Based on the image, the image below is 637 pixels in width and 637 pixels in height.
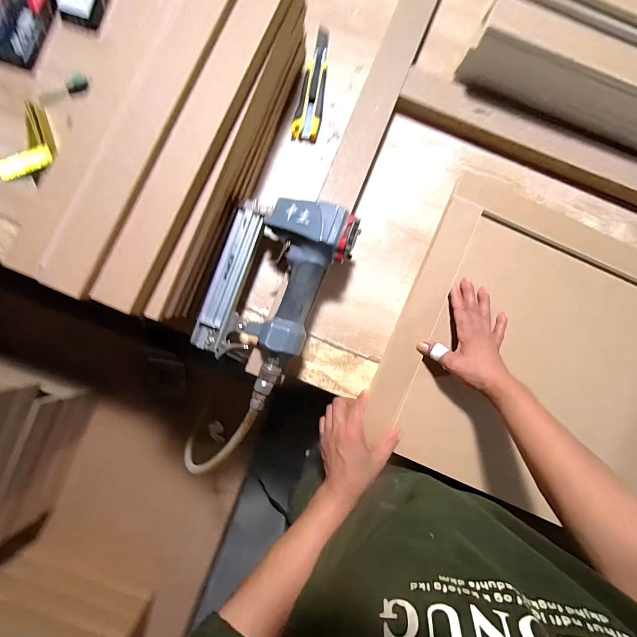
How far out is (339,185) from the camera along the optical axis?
1.524ft

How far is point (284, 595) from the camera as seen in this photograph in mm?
331

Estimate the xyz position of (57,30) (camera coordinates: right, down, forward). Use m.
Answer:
(-0.391, -0.430, 0.485)

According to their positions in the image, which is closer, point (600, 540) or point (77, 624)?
point (600, 540)

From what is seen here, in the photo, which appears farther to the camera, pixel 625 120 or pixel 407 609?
pixel 625 120

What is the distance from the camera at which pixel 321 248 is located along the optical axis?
40.5cm

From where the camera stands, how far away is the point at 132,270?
32.4 cm

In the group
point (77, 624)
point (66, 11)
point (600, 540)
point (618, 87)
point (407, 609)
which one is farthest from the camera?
point (77, 624)

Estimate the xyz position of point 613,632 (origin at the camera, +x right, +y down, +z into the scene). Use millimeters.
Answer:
(178, 189, 196)

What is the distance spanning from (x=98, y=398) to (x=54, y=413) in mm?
200

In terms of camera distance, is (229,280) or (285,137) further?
(285,137)

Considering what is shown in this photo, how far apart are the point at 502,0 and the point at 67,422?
136.1cm

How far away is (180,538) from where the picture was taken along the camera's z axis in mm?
1475

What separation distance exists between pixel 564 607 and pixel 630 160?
599 mm

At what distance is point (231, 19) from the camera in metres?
0.35

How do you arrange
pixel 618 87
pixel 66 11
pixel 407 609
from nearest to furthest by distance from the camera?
pixel 407 609 < pixel 618 87 < pixel 66 11

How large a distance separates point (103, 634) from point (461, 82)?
2076 mm

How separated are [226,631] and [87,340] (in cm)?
127.5

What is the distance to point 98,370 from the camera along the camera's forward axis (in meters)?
1.28

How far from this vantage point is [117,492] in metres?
1.29

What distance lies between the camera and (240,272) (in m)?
0.43

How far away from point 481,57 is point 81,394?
1296mm

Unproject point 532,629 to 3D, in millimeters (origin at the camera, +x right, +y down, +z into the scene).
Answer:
(124, 180, 188)
